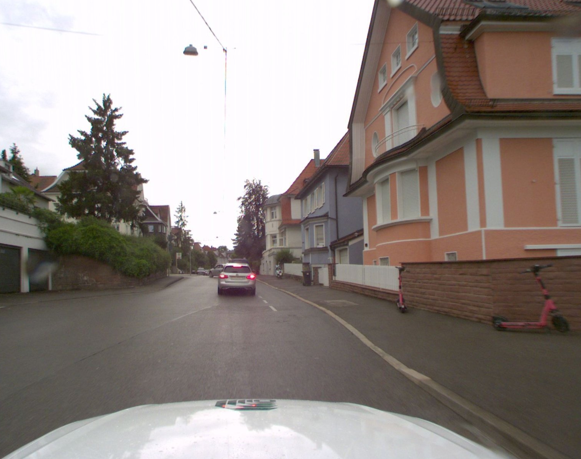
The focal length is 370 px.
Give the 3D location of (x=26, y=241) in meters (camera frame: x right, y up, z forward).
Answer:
(-14.09, -0.59, 18.08)

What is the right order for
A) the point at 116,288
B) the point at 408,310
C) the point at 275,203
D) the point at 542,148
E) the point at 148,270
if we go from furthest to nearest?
the point at 275,203 > the point at 148,270 > the point at 116,288 > the point at 542,148 > the point at 408,310

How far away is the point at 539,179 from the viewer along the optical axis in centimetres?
1225

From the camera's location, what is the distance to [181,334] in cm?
749

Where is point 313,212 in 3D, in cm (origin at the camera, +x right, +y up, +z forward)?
(172, 133, 3112)

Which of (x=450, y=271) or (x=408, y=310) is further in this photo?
(x=408, y=310)

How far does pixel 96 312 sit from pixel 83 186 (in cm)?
1983

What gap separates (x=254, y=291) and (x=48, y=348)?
11.4 m

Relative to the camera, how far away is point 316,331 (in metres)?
8.04

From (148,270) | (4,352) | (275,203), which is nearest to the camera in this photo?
(4,352)

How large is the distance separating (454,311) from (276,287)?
12922mm

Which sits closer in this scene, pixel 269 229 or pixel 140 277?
pixel 140 277

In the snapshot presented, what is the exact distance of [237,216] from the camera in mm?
55814

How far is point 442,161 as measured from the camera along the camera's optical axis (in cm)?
1384

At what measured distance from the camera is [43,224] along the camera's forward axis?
19.9 m

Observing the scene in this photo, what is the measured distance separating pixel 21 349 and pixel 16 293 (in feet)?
47.9

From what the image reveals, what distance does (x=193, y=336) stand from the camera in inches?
283

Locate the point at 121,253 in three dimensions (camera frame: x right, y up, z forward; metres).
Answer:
(-10.24, -1.40, 21.20)

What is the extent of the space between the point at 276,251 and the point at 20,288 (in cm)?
2631

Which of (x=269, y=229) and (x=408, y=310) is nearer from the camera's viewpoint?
(x=408, y=310)

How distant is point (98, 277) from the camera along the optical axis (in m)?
21.0

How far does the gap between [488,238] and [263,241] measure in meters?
42.3

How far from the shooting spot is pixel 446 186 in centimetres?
1356
